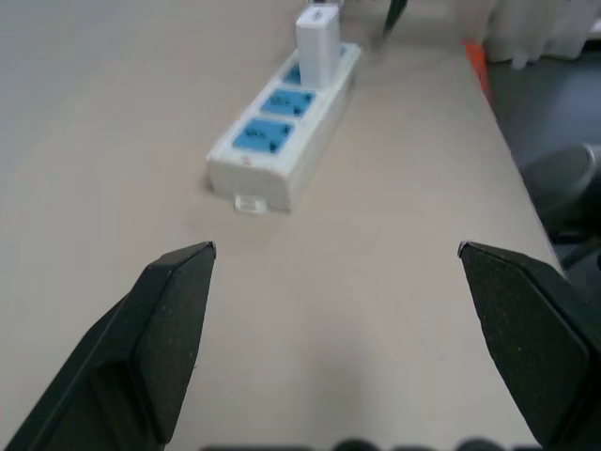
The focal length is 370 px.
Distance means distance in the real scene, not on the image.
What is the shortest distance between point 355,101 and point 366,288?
18.5cm

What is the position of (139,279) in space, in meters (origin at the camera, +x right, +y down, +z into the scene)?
(-0.032, 0.011, 0.074)

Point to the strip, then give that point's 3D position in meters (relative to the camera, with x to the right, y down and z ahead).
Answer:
[281, 131], at (-0.013, -0.063, 0.244)

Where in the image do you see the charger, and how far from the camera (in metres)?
(317, 42), 0.250 metres

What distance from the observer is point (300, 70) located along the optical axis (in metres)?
0.272

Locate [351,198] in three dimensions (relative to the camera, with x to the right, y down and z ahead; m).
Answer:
(0.033, -0.019, 0.246)

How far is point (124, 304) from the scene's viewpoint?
6.7cm

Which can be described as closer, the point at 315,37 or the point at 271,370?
the point at 271,370

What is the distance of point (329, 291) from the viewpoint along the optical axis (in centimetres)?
20.1

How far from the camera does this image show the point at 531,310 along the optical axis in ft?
0.235

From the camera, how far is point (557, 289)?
0.069 metres

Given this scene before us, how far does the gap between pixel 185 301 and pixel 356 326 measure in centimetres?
12.2

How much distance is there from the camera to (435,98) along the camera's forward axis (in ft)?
1.032

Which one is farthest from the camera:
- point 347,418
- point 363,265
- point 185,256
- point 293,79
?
point 293,79

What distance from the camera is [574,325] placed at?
6.1cm

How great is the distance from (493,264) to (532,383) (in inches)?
1.03

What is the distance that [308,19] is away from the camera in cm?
24.9

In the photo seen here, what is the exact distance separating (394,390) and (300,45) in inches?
8.84

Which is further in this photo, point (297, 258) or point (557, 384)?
point (297, 258)
